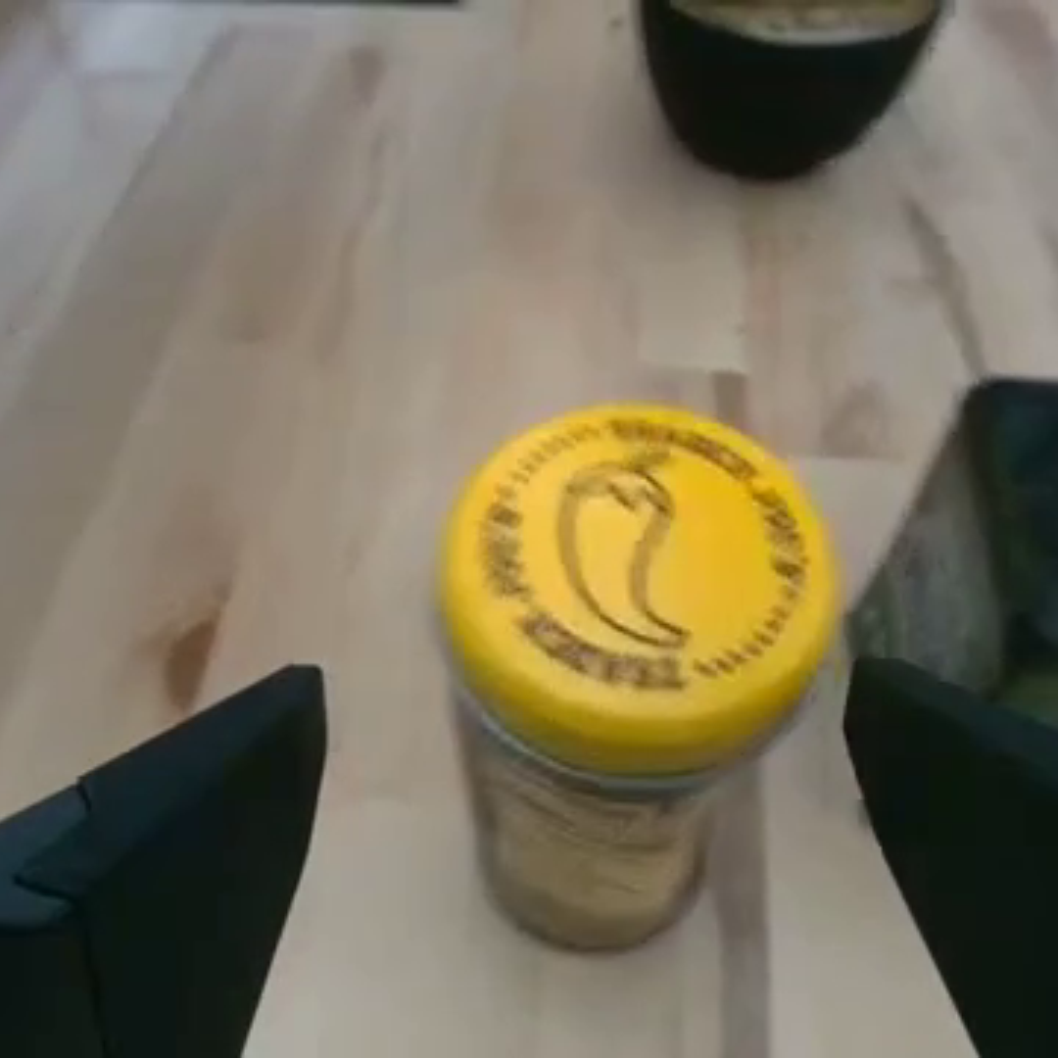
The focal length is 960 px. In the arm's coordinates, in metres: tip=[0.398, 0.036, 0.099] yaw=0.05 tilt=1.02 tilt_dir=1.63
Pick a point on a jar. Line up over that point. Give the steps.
Jar: at (636, 674)
Going straight down, the gripper lands at: (601, 705)
Gap right in the picture ≈ 0.004 m
Gap up in the picture ≈ 0.000 m
Picture right, in the arm's axes = (cos(yaw), sin(yaw)) = (cos(0.05), sin(0.05)) = (0.999, 0.050)
Picture up, in the arm's axes = (-sin(yaw), cos(yaw)) = (-0.050, 0.999)
Move = gap right × picture right + gap up × picture up = 0.004 × (0.999, 0.050) + 0.000 × (-0.050, 0.999) = (0.004, 0.000) m
New position = tip + move = (0.398, 0.036) + (0.004, 0.000) = (0.402, 0.036) m
Length of the move = √(0.004² + 0.000²) = 0.004 m
Lined up before moving (within 0.02 m)? 0.004 < 0.02, so yes
